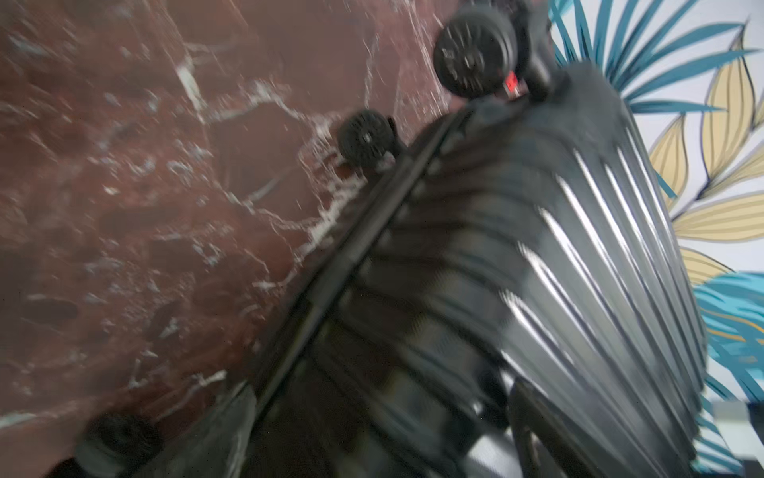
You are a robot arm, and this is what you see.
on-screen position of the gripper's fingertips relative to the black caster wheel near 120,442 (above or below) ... above
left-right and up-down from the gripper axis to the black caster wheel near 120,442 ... left by 19.4 cm, down by 12.8 cm
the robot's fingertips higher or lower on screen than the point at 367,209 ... lower
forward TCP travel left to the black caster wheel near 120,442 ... 5.0 cm
